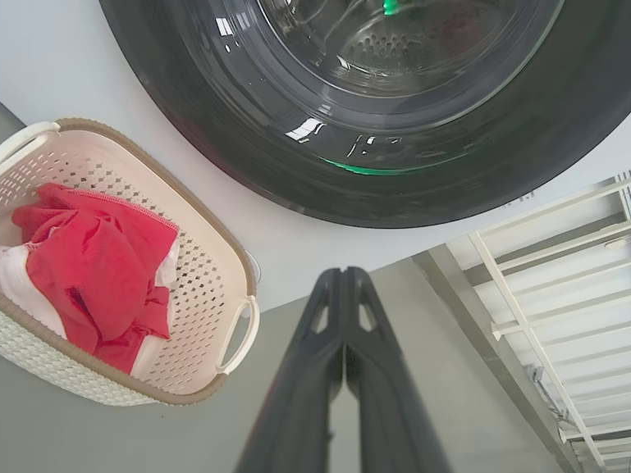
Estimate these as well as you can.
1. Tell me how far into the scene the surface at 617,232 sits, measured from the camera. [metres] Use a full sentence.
The surface at 617,232 lies at roughly 1.36 metres from the camera.
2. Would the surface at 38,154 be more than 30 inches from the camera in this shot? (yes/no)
No
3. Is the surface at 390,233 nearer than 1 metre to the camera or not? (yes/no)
Yes
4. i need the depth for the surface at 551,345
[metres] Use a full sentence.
The camera sees the surface at 551,345 at a depth of 1.81 metres.
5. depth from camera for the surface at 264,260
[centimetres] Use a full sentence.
The surface at 264,260 is at a depth of 55 centimetres.
